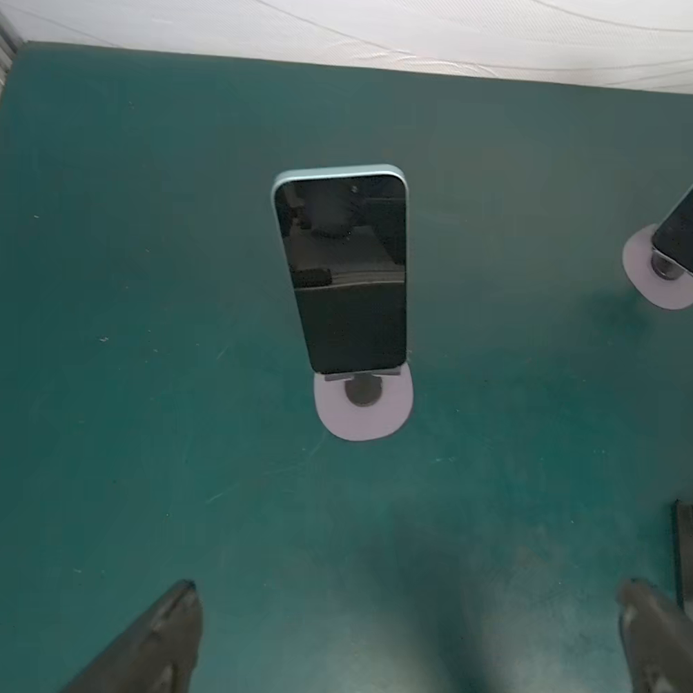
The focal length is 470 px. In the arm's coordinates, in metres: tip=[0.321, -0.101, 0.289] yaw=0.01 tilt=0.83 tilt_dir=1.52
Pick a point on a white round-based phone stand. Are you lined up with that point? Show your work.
White round-based phone stand: at (353, 422)
Spot straight below the gripper: (378, 557)
Offset right in the picture ≈ -0.022 m
Offset up in the picture ≈ 0.097 m
Picture right, in the arm's axes = (cos(yaw), sin(yaw)) = (cos(0.01), sin(0.01)) = (1.000, 0.010)
Picture up, in the arm's axes = (-sin(yaw), cos(yaw)) = (-0.010, 1.000)
Move = offset right * picture right + offset up * picture up = -0.022 * (1.000, 0.010) + 0.097 * (-0.010, 1.000) = (-0.023, 0.097) m
Target = tip + move = (0.321, -0.101) + (-0.023, 0.097) = (0.298, -0.004) m
Distance to move = sqrt((-0.023)^2 + 0.097^2) = 0.100 m
Lined up (within 0.02 m)? 0.100 >= 0.02, so no
